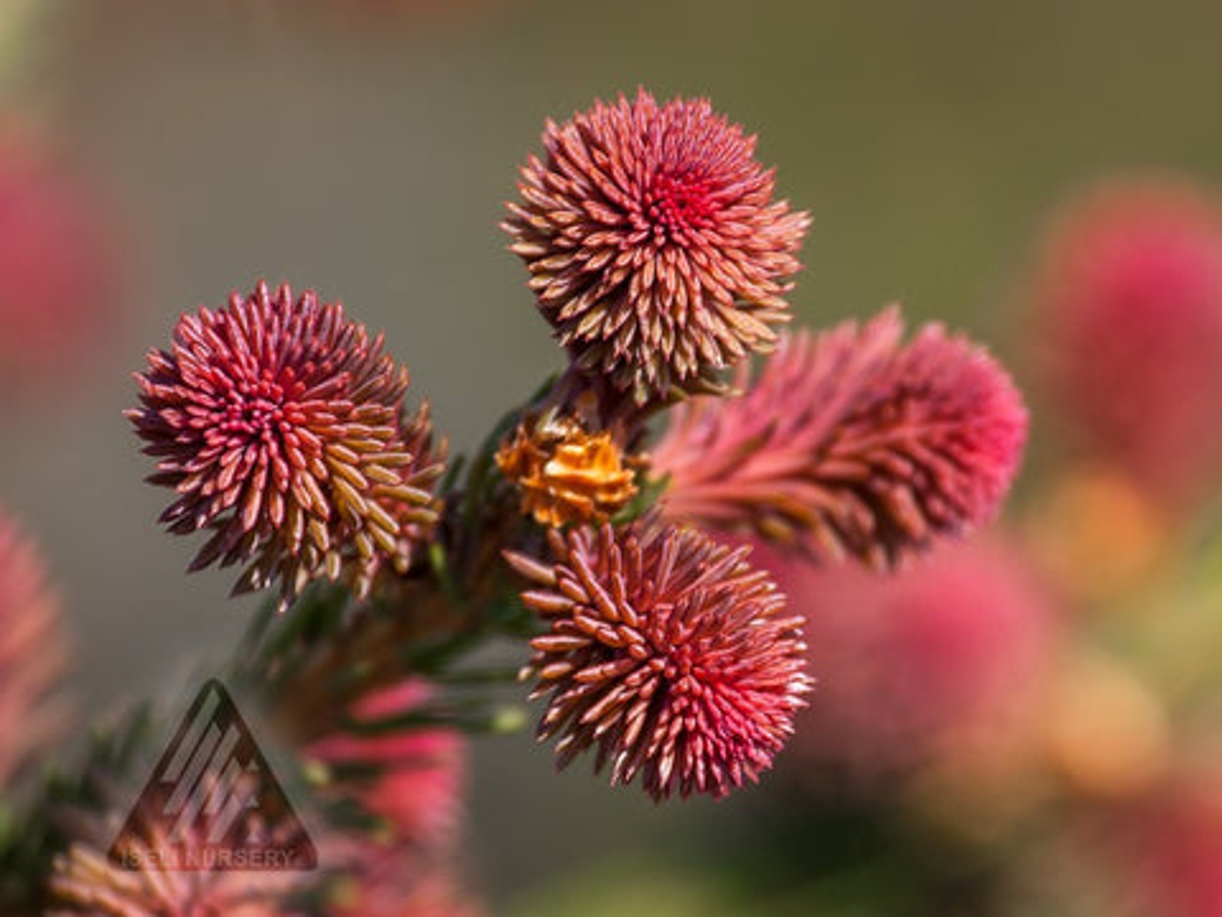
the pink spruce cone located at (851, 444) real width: 0.7in.
